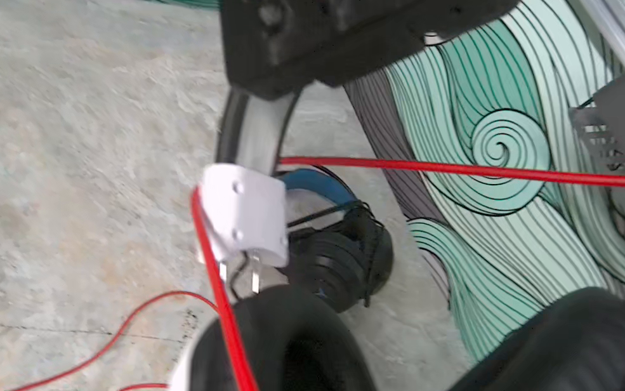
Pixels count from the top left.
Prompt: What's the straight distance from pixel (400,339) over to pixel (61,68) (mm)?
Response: 576 mm

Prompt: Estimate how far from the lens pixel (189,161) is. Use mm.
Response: 582 mm

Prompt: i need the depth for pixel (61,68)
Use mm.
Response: 548 mm

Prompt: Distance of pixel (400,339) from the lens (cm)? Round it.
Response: 63 cm

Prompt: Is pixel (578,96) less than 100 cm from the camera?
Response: yes

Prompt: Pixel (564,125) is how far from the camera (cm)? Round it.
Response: 59 cm

